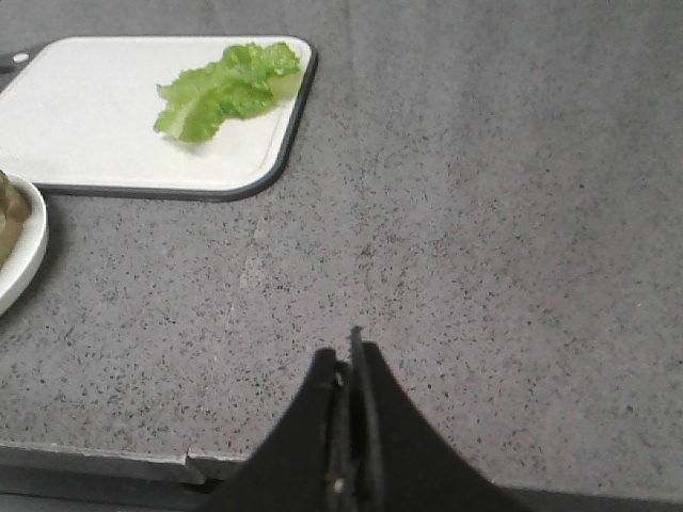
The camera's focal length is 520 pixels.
vertical error from the gripper's centerline to the lettuce, wrist view:
Up: 0.04 m.
camera range to the plate at 22,264:
0.36 m.
fingertips to the lettuce along approach axis:
0.39 m.
lateral correction for the lettuce:
Left: 0.10 m.
